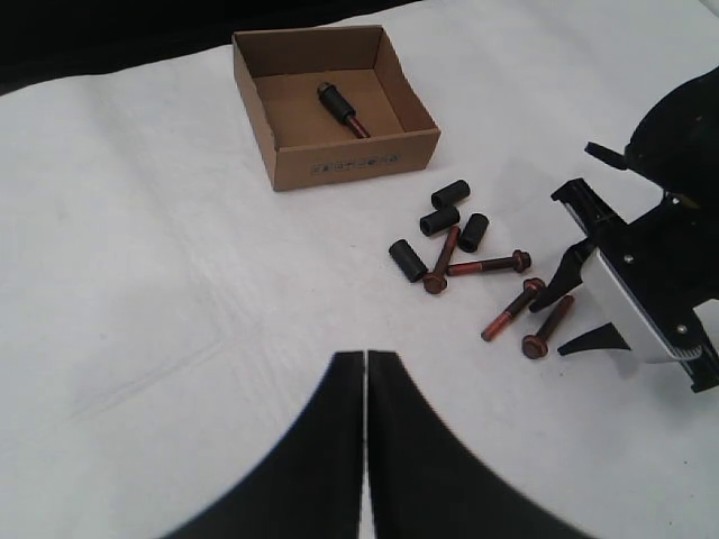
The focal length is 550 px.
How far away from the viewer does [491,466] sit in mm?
381

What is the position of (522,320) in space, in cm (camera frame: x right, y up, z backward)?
(13.1, -6.1, -45.0)

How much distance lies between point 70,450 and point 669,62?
2.413 feet

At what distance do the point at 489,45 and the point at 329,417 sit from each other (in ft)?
2.05

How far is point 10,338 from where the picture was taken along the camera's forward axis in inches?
14.58

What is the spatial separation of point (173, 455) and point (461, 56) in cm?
48.9

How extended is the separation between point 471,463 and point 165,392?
13.15 inches

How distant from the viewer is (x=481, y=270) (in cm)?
45.4

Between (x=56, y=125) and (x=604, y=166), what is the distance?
0.51m

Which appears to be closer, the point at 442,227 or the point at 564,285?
the point at 564,285

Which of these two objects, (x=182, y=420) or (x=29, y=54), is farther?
(x=29, y=54)

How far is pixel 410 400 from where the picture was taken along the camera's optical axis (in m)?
0.09

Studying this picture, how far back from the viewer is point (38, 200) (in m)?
0.43

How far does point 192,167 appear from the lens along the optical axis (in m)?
0.47

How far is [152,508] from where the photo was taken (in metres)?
0.33

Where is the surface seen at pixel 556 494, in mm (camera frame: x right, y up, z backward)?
(132, -168, -378)

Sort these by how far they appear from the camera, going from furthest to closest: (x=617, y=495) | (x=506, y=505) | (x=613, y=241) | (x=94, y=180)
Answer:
(x=94, y=180) → (x=617, y=495) → (x=613, y=241) → (x=506, y=505)

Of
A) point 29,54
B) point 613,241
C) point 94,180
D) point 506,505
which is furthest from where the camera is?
point 29,54

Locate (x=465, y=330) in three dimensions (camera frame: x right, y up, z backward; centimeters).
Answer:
(8.2, -6.7, -43.4)

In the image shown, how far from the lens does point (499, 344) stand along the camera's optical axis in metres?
0.43

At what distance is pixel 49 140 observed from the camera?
0.46 m

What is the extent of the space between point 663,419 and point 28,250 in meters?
0.49

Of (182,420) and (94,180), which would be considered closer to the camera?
(182,420)
